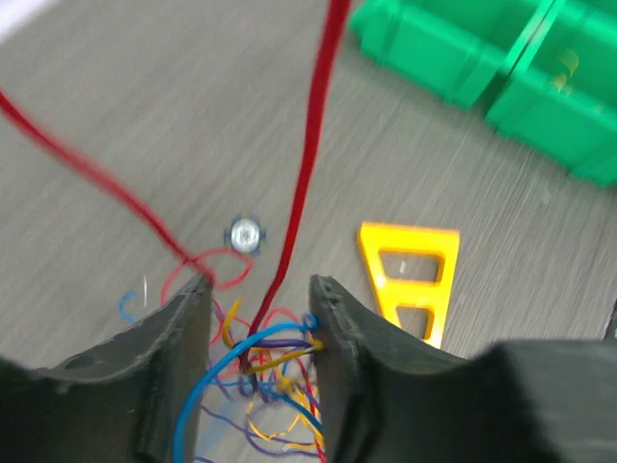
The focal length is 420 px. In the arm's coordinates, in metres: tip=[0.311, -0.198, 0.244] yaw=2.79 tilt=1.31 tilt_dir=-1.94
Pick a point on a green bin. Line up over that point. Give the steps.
Green bin: at (585, 103)
Going straight down, the gripper lands at: (259, 368)
Offset right in the image ≈ 0.307 m
Offset up in the image ≈ 0.230 m
Image right, in the arm's axes = (cos(yaw), sin(yaw)) = (cos(2.79), sin(2.79)) = (-0.939, 0.344)
Image up, in the arm's axes = (-sin(yaw), cos(yaw)) = (-0.344, -0.939)
Move = offset right · image right + offset up · image up = 0.307 · (-0.939, 0.344) + 0.230 · (-0.344, -0.939) = (-0.367, -0.110) m
Goal = tip + move = (0.311, -0.198) + (-0.367, -0.110) = (-0.056, -0.308) m
Distance to move = √((-0.367)² + (-0.110)²) = 0.383 m
Lined up before the move (within 0.02 m)? 0.383 ≥ 0.02, so no
